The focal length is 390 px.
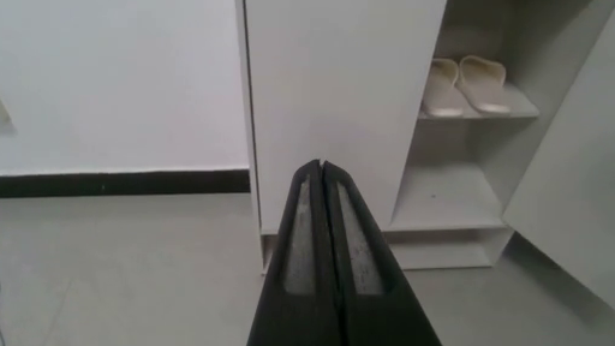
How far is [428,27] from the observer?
0.511 metres

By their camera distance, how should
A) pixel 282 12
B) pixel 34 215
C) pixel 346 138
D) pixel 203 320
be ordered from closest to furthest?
pixel 282 12, pixel 346 138, pixel 203 320, pixel 34 215

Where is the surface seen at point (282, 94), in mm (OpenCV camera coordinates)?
(-35, -107, 542)

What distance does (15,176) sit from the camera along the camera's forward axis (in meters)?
0.913

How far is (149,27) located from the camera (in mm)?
739

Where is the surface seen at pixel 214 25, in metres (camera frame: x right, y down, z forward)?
(-0.178, -0.279, 0.750)

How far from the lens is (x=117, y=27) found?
0.733m

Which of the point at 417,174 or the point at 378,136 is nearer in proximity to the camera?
the point at 378,136

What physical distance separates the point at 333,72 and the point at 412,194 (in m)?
0.392

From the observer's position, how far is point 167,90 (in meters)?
0.822

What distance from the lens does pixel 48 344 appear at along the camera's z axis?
27.45 inches

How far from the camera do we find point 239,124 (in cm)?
88.3

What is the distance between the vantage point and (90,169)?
3.031 feet

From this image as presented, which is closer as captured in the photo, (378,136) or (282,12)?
(282,12)

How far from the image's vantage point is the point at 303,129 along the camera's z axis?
0.583 m

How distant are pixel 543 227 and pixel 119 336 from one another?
801 mm

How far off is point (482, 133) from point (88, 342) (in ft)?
2.990

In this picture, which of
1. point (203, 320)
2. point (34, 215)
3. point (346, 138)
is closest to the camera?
point (346, 138)

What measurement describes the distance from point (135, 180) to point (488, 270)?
85.0cm

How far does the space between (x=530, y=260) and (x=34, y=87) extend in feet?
3.732

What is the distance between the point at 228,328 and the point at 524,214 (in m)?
0.592

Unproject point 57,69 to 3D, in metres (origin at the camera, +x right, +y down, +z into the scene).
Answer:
(-0.502, -0.208, 0.769)
